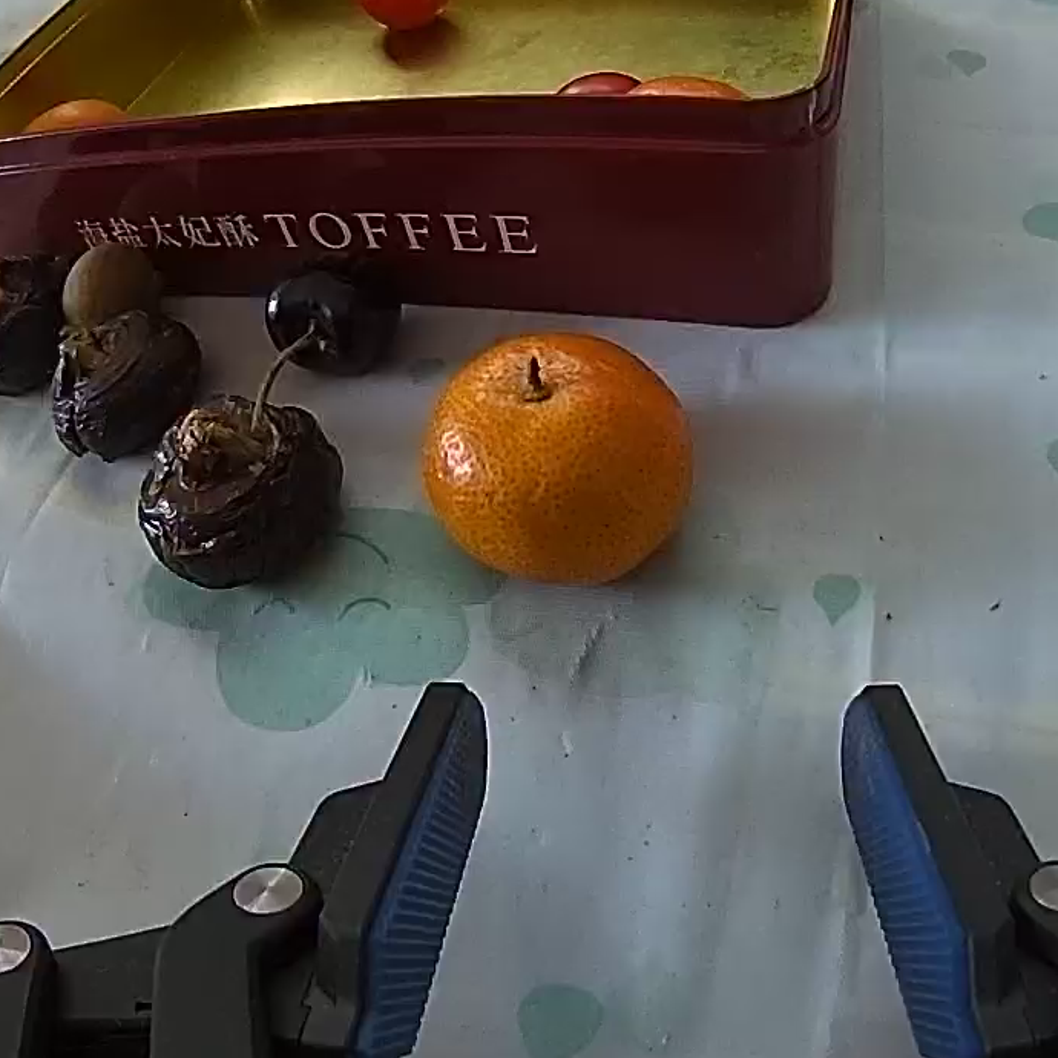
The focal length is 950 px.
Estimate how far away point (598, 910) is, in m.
0.123
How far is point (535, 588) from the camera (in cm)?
15.5
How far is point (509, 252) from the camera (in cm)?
18.1
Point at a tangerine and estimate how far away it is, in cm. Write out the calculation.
Location: (552, 454)
Opposite edges: (423, 458), (690, 458)
Span in pixels = 690 - 423 = 267 px
Real span ≈ 4.1 cm
Distance = focal length × real span / span in pixels = 950 × 4.1 / 267 = 14.6 cm
